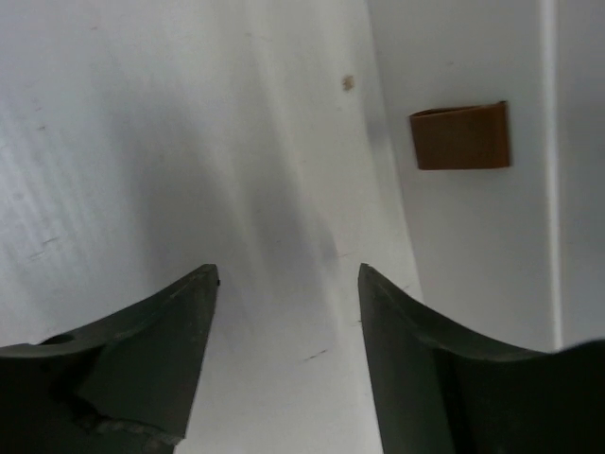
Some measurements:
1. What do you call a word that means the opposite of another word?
An antonym
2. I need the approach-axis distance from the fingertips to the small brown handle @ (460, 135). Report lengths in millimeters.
Estimated 18 millimetres.
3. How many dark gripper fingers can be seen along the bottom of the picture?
Two
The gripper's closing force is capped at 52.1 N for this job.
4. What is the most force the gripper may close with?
52.1 N
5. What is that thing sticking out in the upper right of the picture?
A small brown rectangular tab
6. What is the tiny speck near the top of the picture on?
A pale, whitish panel
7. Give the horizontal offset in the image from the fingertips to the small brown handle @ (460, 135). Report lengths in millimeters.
Around 57 millimetres to the right.
